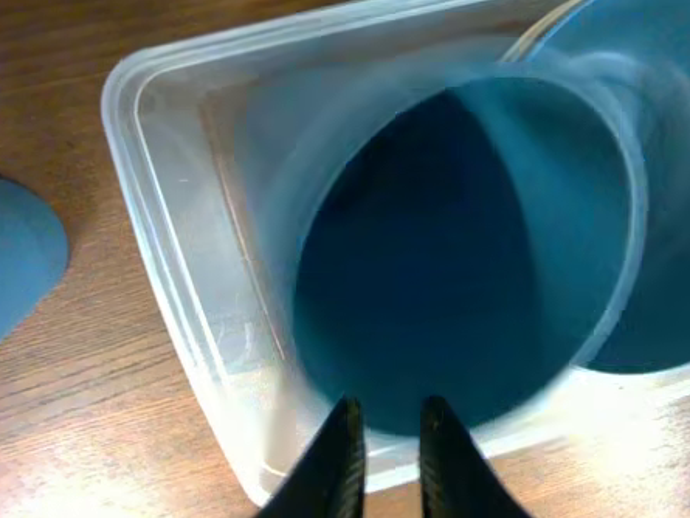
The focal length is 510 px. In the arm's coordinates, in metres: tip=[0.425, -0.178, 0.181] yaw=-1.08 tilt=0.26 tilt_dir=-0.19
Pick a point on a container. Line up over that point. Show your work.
Container: pixel (203, 241)
Spot straight below the gripper: (338, 217)
Error right in the picture ~ -0.071 m
Error up in the picture ~ -0.011 m
Picture right, in the arm's axes = (cos(yaw), sin(yaw)) = (cos(-1.08), sin(-1.08)) = (0.471, -0.882)
Picture up, in the arm's axes = (-sin(yaw), cos(yaw)) = (0.882, 0.471)
Move = error right * picture right + error up * picture up = -0.071 * (0.471, -0.882) + (-0.011) * (0.882, 0.471) = (-0.043, 0.057) m
New position = tip + move = (0.425, -0.178) + (-0.043, 0.057) = (0.382, -0.121) m
Length of the move = sqrt((-0.043)**2 + 0.057**2) = 0.071 m
Lined up before moving (within 0.02 m)? 0.071 >= 0.02, so no
